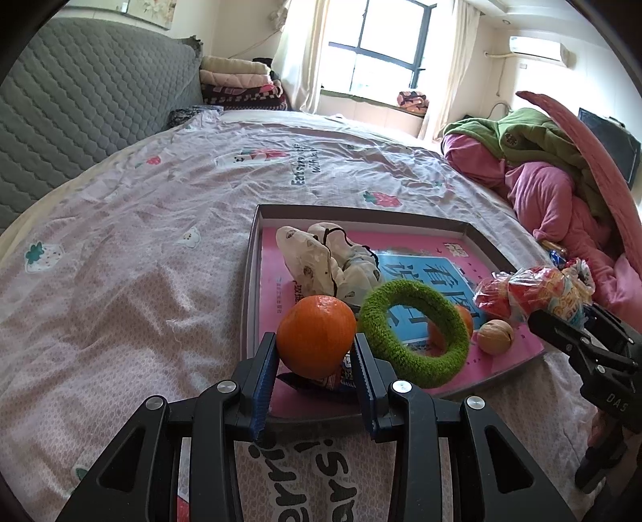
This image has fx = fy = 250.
> So how far away from us is the walnut in this picture?
about 15.5 cm
> What depth would a depth sensor at the camera report for the shallow pink-lined tray at (x=353, y=212)?
about 28.7 cm
> the depth at the spot at (x=425, y=127)?
about 236.3 cm
> Where in the image do you see the pink strawberry-print bedsheet, and how far from the camera (in centimetres)?
(x=141, y=261), 19.0 cm
> What's the 3D distance the spot at (x=343, y=149) to the spot at (x=472, y=152)?
about 55.1 cm
